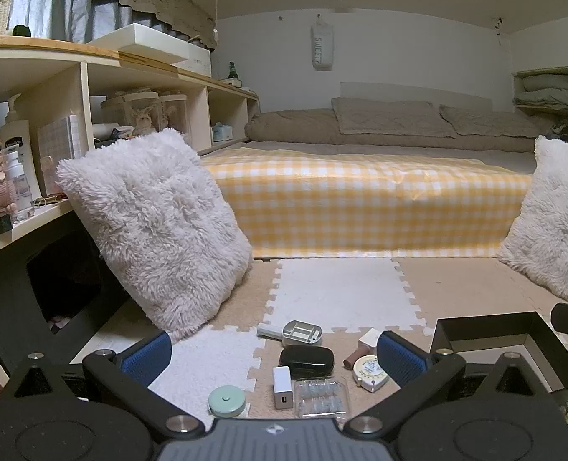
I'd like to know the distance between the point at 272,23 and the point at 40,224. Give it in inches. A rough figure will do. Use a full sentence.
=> Taking depth into account, the point at 272,23 and the point at 40,224 are 81in apart.
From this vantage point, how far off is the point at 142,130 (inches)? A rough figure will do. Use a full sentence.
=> From the viewpoint of this photo, the point at 142,130 is 32in away.
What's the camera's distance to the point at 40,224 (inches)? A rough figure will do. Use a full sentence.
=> From the lens, the point at 40,224 is about 14in away.
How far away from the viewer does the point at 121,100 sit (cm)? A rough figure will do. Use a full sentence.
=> From where the picture was taken, the point at 121,100 is about 72cm away.
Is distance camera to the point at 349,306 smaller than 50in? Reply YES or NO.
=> YES
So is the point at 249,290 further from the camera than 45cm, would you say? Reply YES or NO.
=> YES
